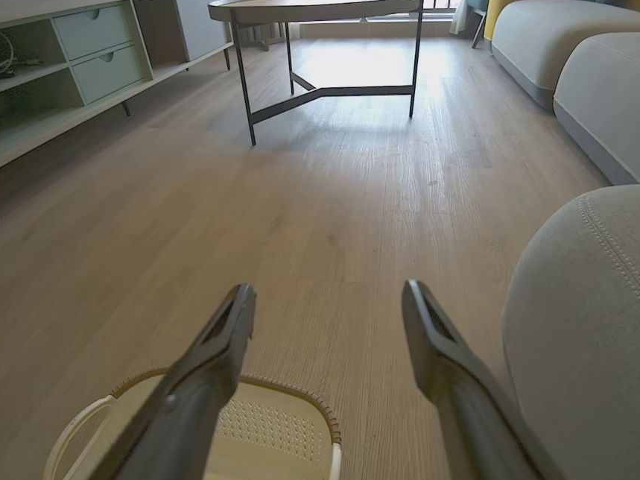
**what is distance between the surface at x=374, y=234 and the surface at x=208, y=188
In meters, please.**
0.57

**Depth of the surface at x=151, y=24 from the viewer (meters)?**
1.84

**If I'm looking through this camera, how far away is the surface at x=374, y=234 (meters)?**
0.92

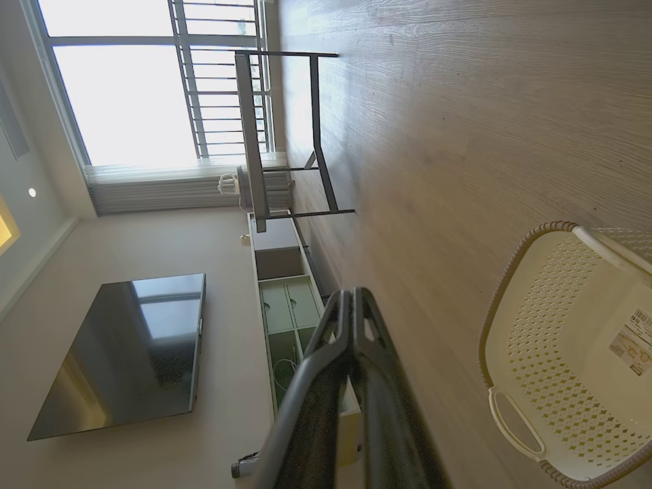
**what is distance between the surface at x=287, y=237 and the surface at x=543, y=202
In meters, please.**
2.02

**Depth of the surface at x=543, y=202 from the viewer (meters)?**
0.54

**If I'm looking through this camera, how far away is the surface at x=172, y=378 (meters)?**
1.69

